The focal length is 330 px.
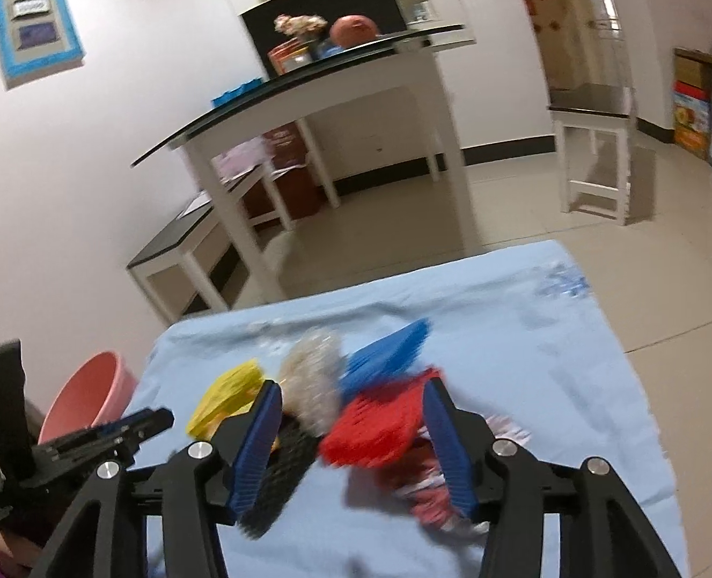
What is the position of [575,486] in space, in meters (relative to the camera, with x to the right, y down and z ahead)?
(0.056, 0.050, 0.059)

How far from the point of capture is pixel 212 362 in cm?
34.1

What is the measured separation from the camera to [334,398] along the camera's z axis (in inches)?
8.35

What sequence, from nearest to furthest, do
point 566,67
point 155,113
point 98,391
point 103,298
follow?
point 98,391 → point 103,298 → point 155,113 → point 566,67

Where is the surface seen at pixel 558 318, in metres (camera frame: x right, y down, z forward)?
(0.161, 0.022, 0.227)

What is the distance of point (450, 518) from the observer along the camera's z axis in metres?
0.13

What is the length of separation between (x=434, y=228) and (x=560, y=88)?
2.30 m

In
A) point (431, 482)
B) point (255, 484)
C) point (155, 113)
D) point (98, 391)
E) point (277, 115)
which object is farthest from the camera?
point (155, 113)

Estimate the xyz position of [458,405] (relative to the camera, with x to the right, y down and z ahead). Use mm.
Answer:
(71, 80, 209)

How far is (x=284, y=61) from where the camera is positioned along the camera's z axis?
2.636 ft

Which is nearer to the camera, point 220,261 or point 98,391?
point 98,391

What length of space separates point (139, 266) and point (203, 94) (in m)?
1.21

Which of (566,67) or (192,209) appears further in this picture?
(566,67)

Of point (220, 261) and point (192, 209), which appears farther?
point (220, 261)

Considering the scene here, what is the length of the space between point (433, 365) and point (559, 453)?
10.7 centimetres

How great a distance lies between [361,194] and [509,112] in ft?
3.33

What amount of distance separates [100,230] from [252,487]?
4.120 feet

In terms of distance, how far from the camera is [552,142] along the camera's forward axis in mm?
1597

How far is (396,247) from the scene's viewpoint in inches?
52.45

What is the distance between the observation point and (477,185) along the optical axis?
1.53 m

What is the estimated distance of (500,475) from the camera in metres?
0.07

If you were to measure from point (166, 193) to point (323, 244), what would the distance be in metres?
0.79

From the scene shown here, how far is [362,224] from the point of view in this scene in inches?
62.33
